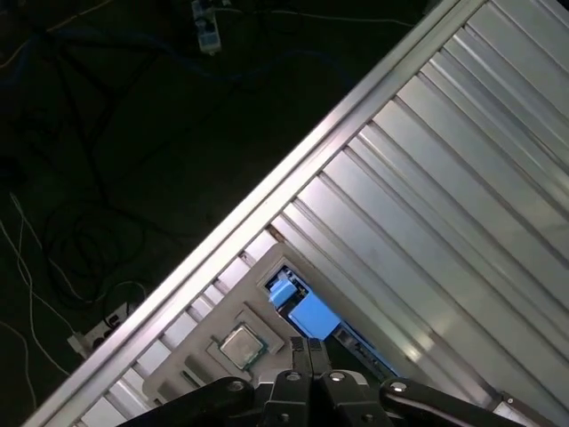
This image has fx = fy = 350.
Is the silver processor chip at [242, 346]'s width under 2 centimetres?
no
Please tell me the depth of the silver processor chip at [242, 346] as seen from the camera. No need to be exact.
The silver processor chip at [242, 346] sits about 34 centimetres away.
